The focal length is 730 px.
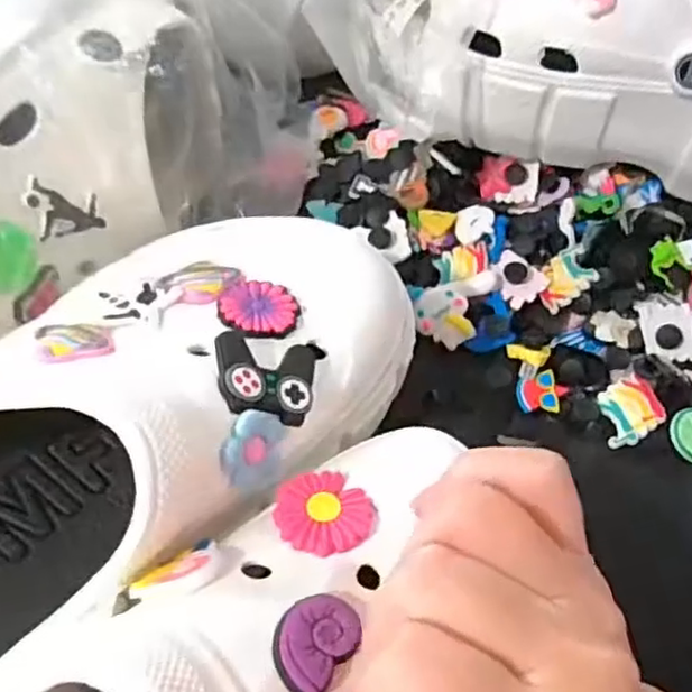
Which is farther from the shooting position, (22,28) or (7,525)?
(22,28)

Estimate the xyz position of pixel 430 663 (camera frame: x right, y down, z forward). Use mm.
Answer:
(17, 63, 142)

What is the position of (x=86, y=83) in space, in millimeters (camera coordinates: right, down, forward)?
(-100, -103, 314)

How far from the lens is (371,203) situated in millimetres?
384

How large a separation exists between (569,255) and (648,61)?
9.5cm

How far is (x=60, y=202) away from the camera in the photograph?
30.3 cm

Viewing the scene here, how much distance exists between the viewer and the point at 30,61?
0.305m

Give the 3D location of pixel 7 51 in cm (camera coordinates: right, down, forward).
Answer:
(-12.4, -11.0, 30.3)

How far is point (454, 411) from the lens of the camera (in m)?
0.320

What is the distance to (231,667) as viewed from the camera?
0.175m

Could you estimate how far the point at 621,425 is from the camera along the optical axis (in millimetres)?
312

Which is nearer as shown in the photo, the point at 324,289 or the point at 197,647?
the point at 197,647

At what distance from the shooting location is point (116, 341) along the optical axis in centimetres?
23.5

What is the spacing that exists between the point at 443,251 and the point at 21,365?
207mm

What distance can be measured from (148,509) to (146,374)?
43 mm

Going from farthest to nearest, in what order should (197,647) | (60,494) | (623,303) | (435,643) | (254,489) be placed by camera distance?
(623,303)
(60,494)
(254,489)
(197,647)
(435,643)

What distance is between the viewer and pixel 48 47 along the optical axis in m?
0.311

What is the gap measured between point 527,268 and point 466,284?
3.4cm

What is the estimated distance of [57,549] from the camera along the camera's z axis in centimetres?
24.3

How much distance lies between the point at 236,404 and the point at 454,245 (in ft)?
0.616

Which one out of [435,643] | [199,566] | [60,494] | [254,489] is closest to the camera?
[435,643]

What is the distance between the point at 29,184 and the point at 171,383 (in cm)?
12.5

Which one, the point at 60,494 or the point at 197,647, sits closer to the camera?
the point at 197,647
